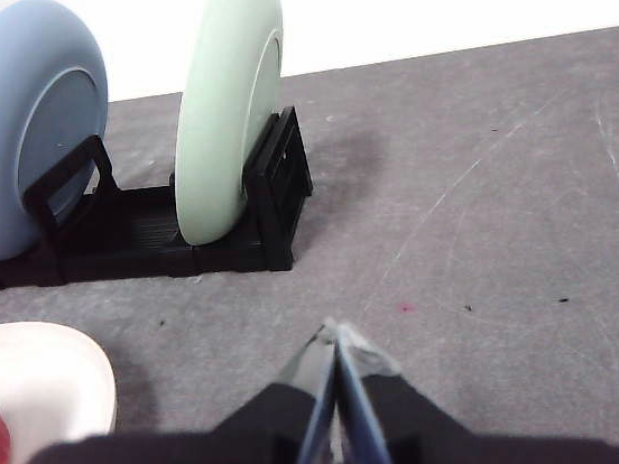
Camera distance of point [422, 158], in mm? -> About 463 mm from the camera.
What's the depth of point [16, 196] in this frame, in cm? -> Approximately 35.5 cm.
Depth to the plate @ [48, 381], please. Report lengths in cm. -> The camera is 29.6 cm from the plate @ [48, 381].
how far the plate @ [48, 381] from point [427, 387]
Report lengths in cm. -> Approximately 21.2 cm.
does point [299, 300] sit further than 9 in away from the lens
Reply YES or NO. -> YES.
